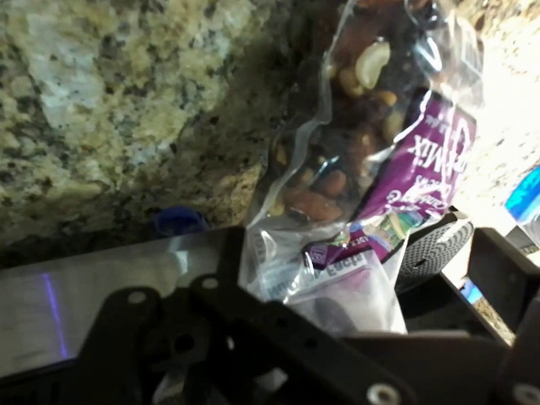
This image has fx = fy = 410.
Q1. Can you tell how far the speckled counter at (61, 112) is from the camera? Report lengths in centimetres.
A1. 15.9

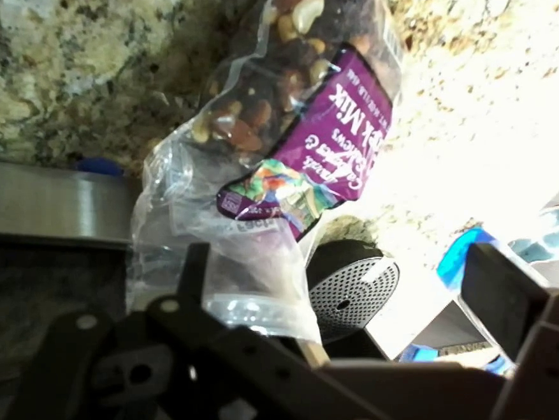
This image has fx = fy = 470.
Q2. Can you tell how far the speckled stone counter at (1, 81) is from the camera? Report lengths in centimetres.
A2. 19.9

